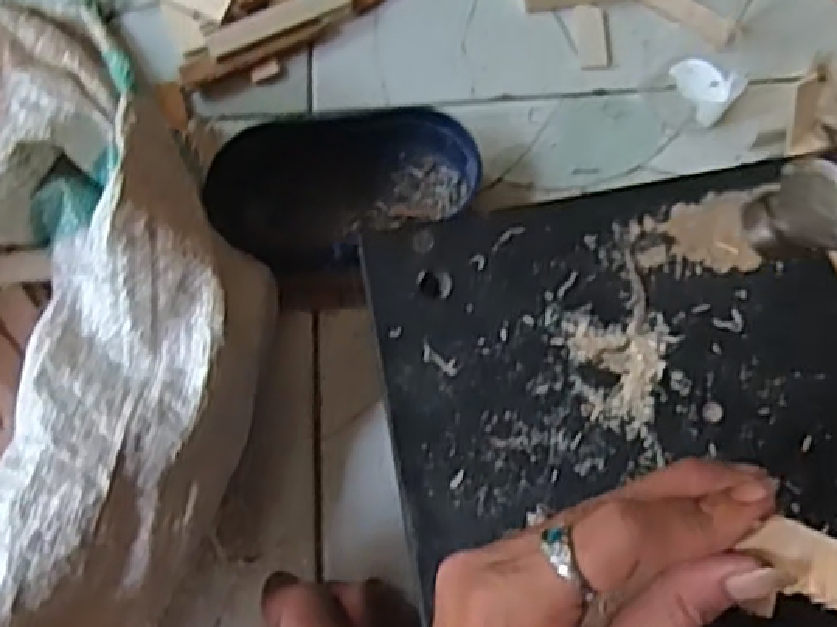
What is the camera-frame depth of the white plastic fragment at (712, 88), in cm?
62.3
